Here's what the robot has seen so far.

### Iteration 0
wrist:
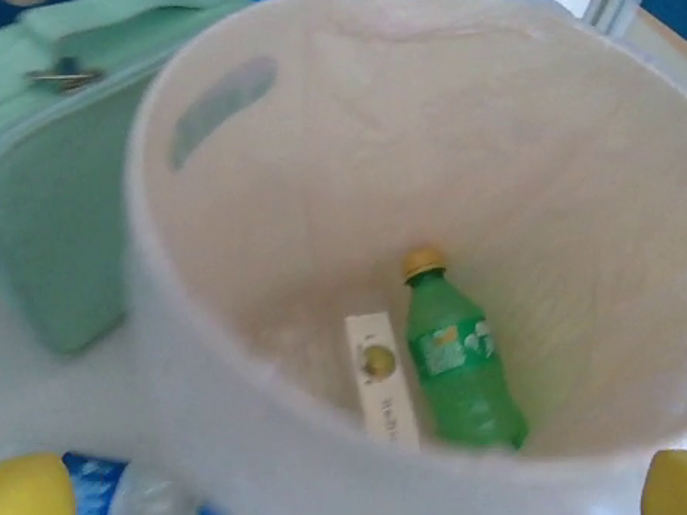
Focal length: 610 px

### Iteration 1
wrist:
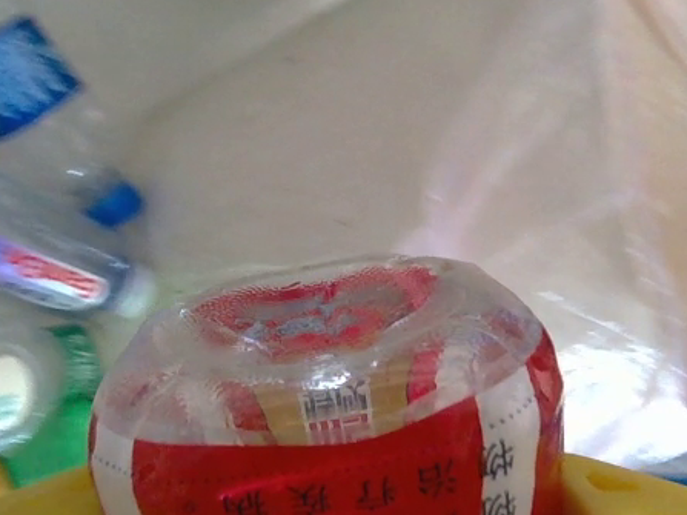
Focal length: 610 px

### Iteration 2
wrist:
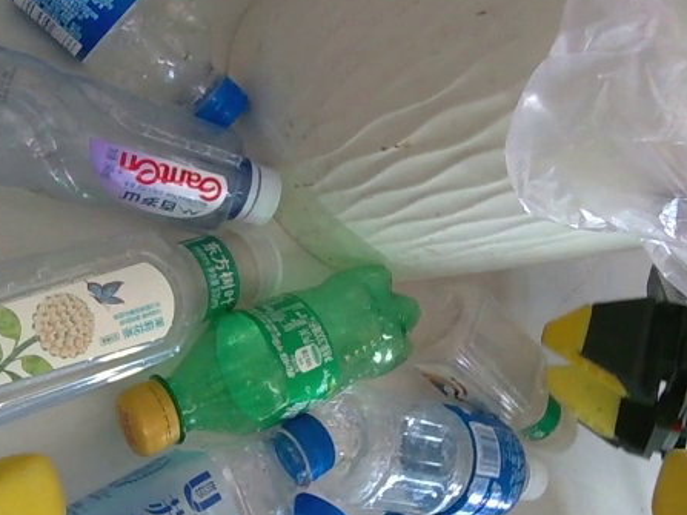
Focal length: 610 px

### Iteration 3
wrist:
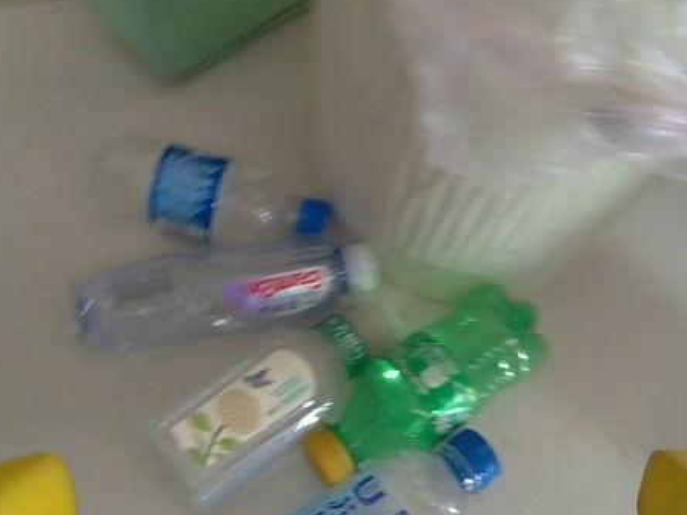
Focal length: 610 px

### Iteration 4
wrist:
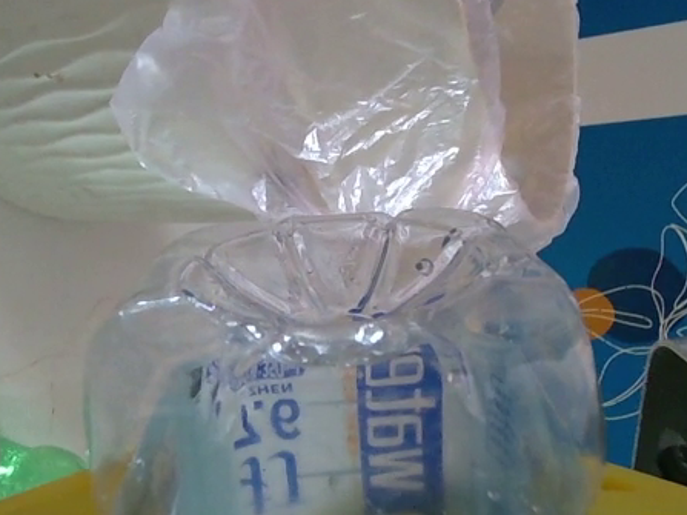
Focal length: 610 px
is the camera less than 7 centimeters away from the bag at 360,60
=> nope
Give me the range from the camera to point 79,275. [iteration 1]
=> about 29.8 centimeters
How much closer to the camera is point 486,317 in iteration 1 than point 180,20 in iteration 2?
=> 21.3 centimeters
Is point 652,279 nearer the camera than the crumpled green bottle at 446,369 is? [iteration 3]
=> nope
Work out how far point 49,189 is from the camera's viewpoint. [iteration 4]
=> about 31.5 centimeters
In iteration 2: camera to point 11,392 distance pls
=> about 20.9 centimeters
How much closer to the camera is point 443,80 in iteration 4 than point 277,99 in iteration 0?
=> 16.5 centimeters
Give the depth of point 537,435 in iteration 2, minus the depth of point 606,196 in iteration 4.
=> -29.6 centimeters
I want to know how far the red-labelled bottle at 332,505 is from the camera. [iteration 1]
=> about 5.8 centimeters
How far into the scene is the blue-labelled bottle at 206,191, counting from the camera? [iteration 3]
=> about 38.0 centimeters
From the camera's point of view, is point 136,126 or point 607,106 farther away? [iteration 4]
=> point 607,106
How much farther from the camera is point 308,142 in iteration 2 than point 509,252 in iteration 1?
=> 10.5 centimeters
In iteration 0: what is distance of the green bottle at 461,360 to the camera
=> about 40.6 centimeters
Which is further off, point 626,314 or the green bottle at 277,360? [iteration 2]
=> point 626,314
